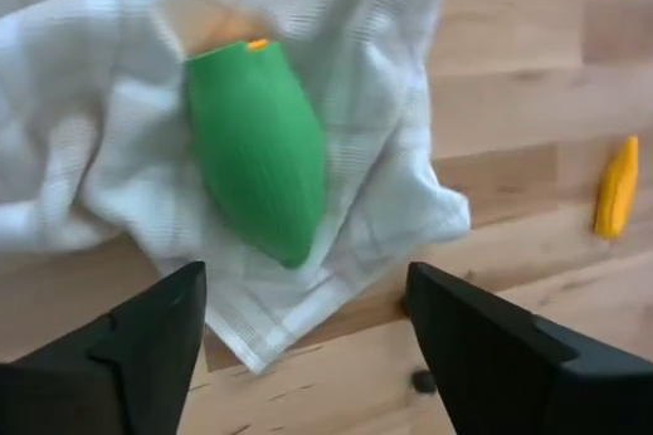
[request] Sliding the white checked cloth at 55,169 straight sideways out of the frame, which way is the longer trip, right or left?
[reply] right
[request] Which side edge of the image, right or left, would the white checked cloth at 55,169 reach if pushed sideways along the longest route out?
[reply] right
